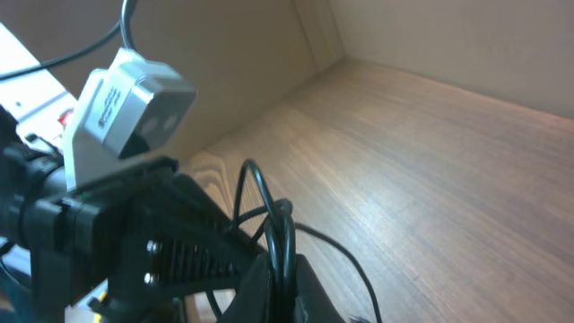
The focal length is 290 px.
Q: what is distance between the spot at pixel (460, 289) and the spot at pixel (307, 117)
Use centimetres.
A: ~57.3 centimetres
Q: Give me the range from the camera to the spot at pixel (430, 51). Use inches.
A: Estimated at 26.5 inches.
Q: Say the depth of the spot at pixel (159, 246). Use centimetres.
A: Depth: 15.1 centimetres.
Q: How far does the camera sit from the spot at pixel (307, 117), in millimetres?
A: Roughly 840 millimetres from the viewpoint.
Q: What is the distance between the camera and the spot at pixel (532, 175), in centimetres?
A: Depth: 44.0 centimetres.
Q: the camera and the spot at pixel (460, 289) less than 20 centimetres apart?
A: no
